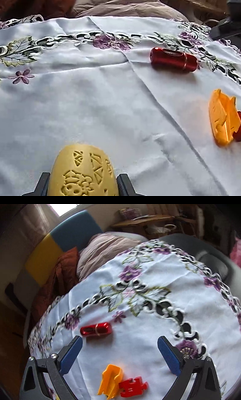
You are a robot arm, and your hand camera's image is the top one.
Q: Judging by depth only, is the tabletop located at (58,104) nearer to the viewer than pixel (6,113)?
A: No.
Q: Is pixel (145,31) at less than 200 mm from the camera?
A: No.
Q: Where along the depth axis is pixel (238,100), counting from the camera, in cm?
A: Roughly 24.7 cm.
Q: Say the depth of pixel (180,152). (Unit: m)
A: Roughly 0.150 m.
